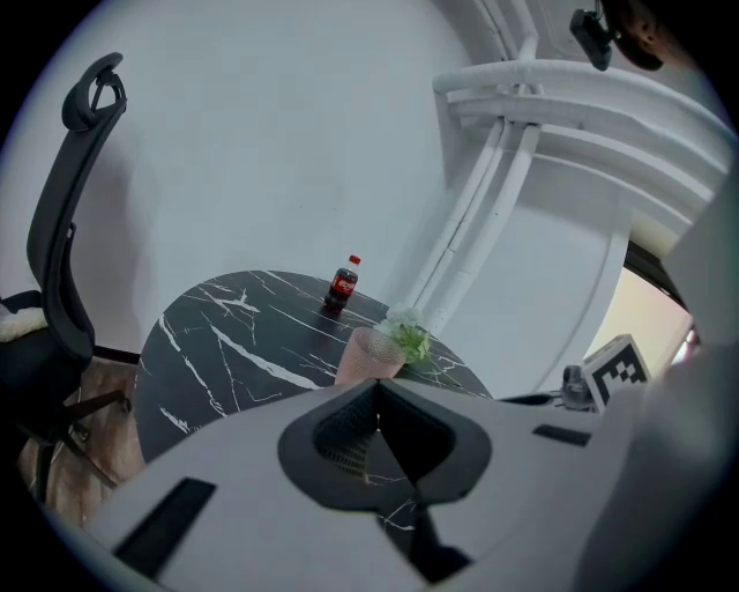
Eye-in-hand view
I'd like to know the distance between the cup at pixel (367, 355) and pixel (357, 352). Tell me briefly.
That's roughly 1.4 centimeters.

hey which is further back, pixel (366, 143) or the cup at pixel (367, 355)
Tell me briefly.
Pixel (366, 143) is the farther one.

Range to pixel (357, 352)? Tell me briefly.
Depth: 19.9 centimeters.

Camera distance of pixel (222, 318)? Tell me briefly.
23.9 centimeters.

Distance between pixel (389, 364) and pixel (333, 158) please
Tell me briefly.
roughly 80.8 centimeters

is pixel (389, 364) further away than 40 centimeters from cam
No.

